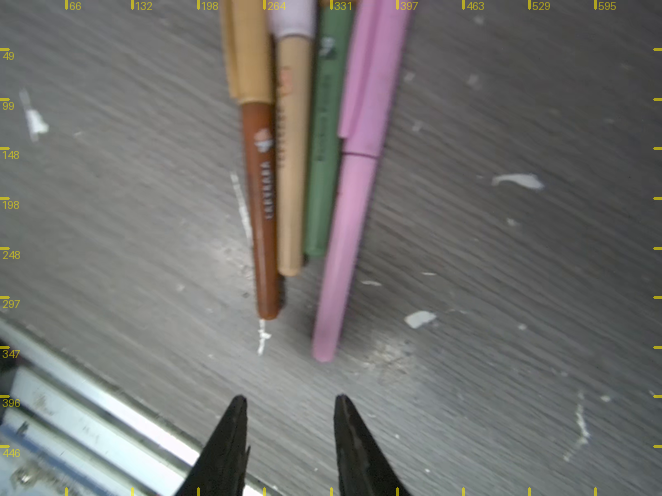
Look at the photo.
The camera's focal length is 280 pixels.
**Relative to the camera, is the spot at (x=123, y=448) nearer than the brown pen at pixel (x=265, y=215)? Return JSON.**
{"result": false}

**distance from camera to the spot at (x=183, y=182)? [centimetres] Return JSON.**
{"result_cm": 11.3}

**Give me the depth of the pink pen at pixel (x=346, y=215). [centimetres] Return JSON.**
{"result_cm": 10.2}

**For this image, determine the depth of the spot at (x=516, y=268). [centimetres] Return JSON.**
{"result_cm": 11.6}

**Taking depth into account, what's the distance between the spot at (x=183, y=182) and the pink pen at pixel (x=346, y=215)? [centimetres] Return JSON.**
{"result_cm": 7.1}

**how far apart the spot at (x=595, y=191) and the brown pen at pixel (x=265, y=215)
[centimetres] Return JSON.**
{"result_cm": 11.7}

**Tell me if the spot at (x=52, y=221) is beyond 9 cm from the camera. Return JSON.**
{"result": true}

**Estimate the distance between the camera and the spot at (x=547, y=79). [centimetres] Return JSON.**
{"result_cm": 10.3}

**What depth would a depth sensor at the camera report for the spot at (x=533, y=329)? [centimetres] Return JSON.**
{"result_cm": 12.0}

